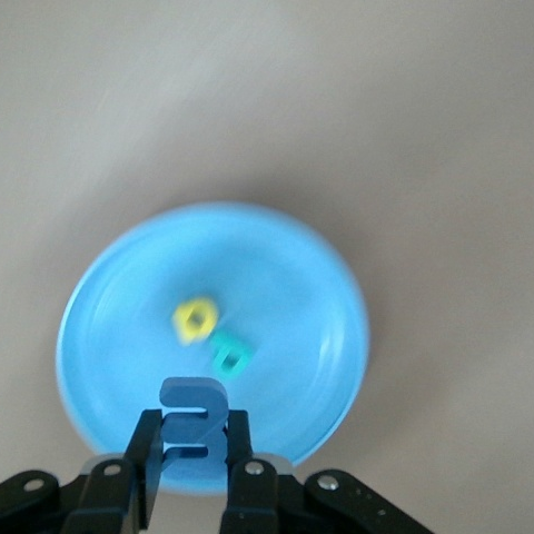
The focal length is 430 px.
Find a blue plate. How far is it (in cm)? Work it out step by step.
Location: (285, 294)
Endpoints: (62, 321), (367, 339)
Apparent size = √((367 - 62)² + (339 - 321)²) = 306 px
Real size ≈ 19.2 cm
Distance from the camera = focal length · real size / apparent size = 430 · 19.2 / 306 = 27.0 cm
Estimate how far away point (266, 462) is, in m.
0.12
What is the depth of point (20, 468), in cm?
30.9
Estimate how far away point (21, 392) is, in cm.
29.5
